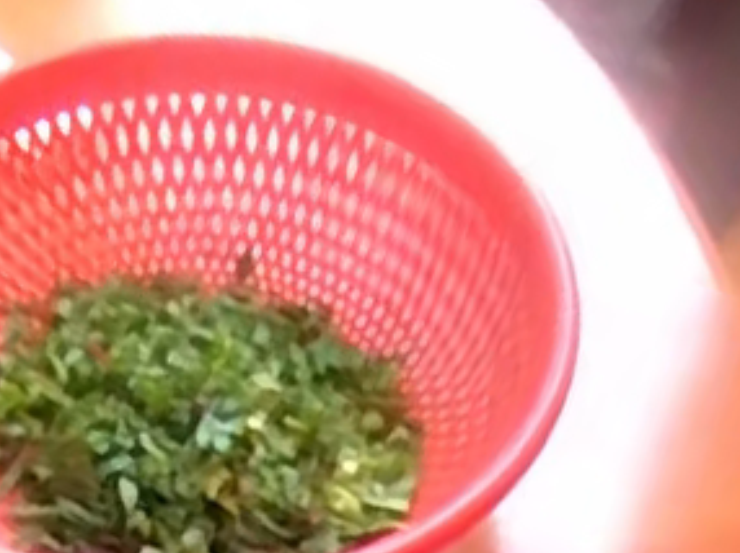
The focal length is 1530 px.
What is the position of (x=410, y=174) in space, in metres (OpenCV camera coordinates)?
(0.016, -0.041, 0.616)

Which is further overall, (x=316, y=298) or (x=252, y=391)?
(x=316, y=298)

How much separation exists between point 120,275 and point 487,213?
0.161 m

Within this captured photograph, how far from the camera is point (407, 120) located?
0.646 m

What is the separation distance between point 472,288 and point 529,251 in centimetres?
3.4

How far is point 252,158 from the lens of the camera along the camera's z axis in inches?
25.09

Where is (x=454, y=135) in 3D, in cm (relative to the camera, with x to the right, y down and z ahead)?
(3.4, -5.7, 62.4)

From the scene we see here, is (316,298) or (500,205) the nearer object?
(500,205)

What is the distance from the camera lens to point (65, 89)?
0.623 meters

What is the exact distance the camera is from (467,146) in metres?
0.617

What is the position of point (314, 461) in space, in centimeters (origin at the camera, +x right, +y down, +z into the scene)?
(-2.0, 6.8, 55.5)

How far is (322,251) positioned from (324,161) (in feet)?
0.125

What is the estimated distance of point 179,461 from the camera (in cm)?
53.8

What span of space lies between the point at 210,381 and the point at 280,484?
0.154 feet

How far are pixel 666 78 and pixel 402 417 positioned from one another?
3.256 ft

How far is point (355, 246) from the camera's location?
63.9 cm

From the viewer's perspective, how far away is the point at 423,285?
0.614m

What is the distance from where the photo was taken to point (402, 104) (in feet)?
2.117

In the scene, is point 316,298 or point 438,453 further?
point 316,298

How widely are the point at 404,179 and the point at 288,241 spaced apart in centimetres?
6.0

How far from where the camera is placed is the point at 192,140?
0.632 m
